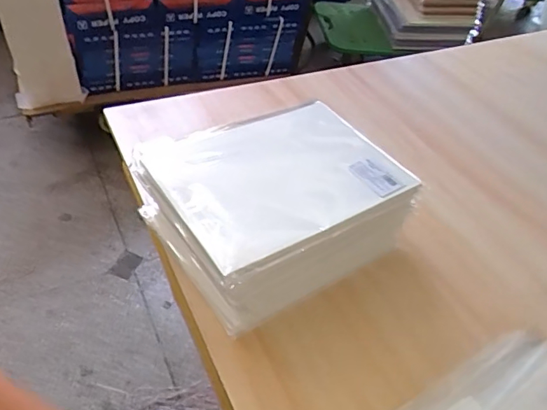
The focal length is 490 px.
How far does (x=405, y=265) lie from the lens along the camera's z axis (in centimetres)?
62.2

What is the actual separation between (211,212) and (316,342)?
18.2 cm

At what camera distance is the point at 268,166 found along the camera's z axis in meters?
0.553

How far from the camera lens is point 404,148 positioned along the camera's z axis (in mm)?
786

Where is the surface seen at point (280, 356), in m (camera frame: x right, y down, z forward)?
(0.008, 0.160, 0.516)

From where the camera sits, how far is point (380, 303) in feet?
1.864

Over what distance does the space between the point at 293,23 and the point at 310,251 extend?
1616mm

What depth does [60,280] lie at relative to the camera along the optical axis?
1517 mm

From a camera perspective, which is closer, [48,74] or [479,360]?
[479,360]

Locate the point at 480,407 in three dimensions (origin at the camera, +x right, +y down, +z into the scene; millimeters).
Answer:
(211, 206, 496)

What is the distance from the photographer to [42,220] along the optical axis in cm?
167.5

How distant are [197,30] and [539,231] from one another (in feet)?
4.869

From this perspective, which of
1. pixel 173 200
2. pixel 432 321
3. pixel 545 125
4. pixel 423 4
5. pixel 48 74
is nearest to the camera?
pixel 173 200

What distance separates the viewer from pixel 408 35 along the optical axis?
236.0cm

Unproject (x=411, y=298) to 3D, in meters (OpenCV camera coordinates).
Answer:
(0.167, 0.112, 0.585)

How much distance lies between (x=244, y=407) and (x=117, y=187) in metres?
1.457

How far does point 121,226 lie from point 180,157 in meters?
1.212

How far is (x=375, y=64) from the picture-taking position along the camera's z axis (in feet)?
3.205

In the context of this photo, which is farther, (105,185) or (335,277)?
(105,185)

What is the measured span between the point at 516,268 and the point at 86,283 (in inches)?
49.59

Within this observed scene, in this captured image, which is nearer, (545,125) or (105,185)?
(545,125)

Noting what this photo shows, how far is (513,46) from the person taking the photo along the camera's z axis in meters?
1.045

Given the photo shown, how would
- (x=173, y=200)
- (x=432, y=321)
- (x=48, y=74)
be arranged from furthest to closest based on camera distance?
(x=48, y=74), (x=432, y=321), (x=173, y=200)
